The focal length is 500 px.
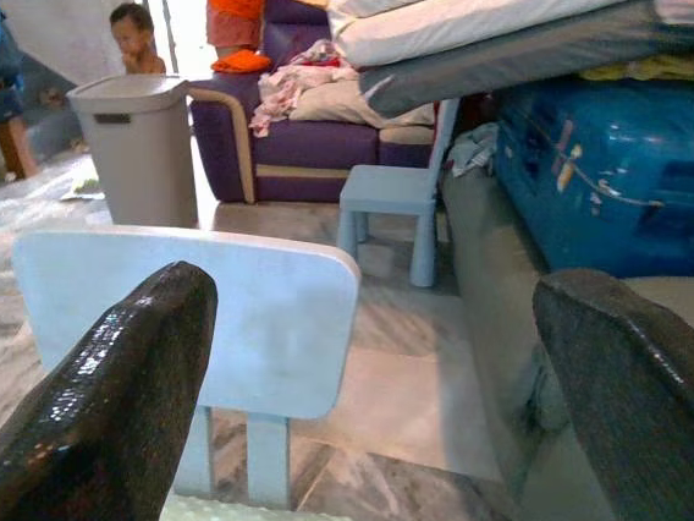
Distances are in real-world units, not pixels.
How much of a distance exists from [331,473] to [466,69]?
79.5 centimetres

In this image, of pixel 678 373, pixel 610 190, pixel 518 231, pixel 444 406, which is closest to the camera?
pixel 678 373

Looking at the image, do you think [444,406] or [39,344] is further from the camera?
[444,406]

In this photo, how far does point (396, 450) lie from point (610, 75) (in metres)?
0.795

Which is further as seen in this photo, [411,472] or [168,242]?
[411,472]

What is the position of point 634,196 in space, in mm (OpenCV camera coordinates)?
(338, -75, 588)

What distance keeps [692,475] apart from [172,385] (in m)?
0.071

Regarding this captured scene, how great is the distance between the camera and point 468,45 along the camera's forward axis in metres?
0.791

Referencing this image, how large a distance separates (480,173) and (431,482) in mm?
707

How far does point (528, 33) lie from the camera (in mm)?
740

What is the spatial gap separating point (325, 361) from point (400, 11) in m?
0.603

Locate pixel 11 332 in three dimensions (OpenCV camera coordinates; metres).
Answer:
(-0.931, 0.198, 1.373)

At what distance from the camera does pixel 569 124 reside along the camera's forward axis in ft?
2.361

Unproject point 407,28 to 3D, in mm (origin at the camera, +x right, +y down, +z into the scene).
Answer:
(99, -376, 804)

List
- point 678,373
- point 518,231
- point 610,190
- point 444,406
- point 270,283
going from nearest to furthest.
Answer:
point 678,373, point 270,283, point 610,190, point 518,231, point 444,406

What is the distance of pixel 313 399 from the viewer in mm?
527

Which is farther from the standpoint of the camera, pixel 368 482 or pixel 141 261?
pixel 368 482

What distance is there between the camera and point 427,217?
56.86 inches

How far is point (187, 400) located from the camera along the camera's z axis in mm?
87

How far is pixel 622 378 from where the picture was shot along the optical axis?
74 mm

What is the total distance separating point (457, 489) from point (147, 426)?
102.6cm

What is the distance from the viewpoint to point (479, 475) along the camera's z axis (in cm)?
100.0

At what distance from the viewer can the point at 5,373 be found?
48.60 inches
